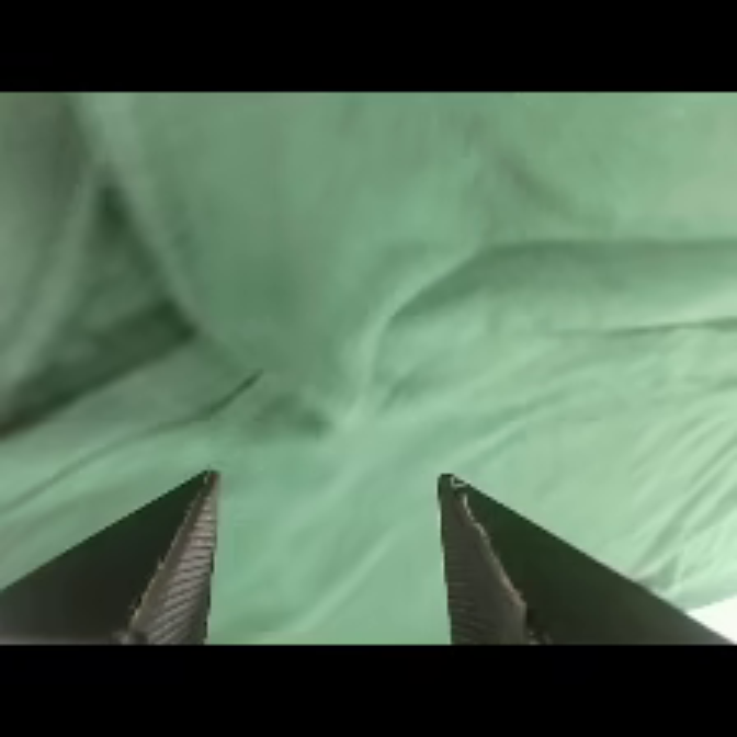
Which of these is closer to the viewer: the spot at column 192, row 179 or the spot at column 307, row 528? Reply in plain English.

The spot at column 192, row 179 sits closer.

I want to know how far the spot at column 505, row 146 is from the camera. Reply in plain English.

Somewhere near 20.3 centimetres.

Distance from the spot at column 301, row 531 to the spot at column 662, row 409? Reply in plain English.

16.6 centimetres

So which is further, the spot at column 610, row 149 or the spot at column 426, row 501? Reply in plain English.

That would be the spot at column 426, row 501.

